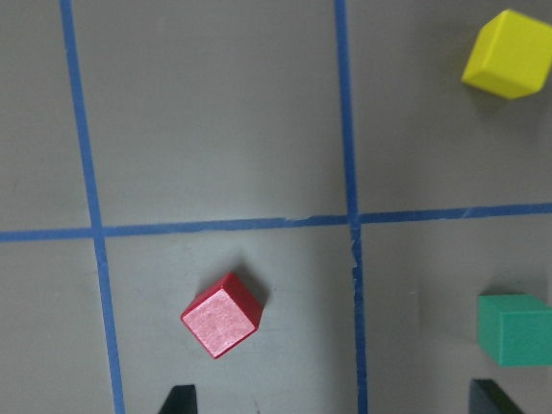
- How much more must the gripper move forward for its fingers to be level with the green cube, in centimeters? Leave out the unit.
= 21.3
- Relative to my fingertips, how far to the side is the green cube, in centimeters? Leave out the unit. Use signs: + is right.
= 17.4
